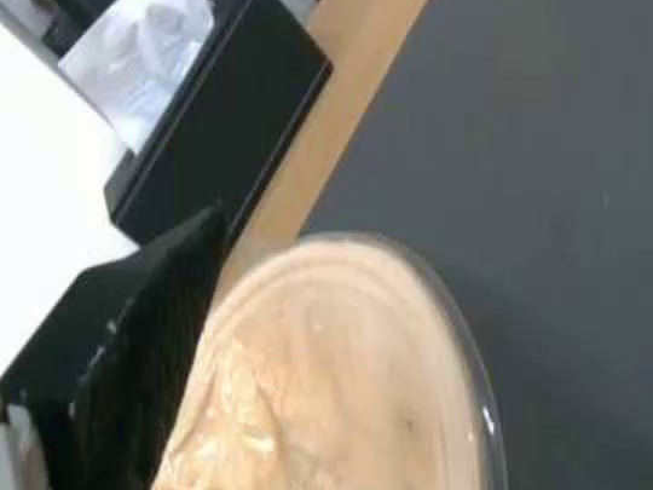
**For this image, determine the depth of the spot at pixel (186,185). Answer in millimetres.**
~512 millimetres

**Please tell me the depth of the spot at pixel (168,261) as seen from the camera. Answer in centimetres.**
~10.7 centimetres

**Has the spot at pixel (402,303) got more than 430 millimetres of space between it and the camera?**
no

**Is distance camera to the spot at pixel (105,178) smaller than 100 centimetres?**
yes

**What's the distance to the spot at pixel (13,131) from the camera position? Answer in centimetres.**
~62.0 centimetres

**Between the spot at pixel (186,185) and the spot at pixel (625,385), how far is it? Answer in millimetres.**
~395 millimetres

